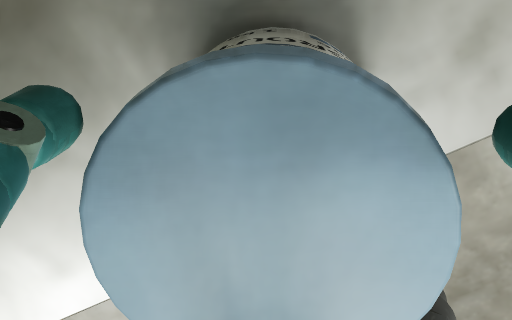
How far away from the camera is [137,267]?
0.431 ft

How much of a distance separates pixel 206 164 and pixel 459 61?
0.455 ft

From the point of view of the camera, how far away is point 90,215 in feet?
0.41

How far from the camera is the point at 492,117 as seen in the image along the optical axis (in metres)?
0.21

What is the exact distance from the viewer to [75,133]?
0.12m

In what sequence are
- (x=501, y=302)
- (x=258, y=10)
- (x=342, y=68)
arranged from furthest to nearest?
(x=501, y=302) → (x=258, y=10) → (x=342, y=68)

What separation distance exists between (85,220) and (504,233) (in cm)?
137.5

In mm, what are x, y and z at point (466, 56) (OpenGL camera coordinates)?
(92, 45, -197)

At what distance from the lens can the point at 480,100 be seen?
0.20 metres

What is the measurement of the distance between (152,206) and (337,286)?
0.06 meters

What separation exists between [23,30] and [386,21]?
16.2 cm

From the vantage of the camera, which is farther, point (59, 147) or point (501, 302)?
point (501, 302)

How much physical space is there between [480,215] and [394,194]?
4.203 ft

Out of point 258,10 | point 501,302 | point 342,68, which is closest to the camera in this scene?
point 342,68

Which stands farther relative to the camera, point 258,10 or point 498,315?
point 498,315

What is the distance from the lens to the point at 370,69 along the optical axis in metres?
0.20

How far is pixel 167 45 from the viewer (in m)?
0.20

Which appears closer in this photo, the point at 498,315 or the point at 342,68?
the point at 342,68

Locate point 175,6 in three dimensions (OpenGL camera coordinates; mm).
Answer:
(-35, 67, -196)

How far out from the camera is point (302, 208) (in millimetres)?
119

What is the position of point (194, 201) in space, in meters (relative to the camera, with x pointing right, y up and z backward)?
(-0.016, -0.011, -0.121)

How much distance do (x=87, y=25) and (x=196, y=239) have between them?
12.7cm

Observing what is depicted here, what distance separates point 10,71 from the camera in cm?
21.4
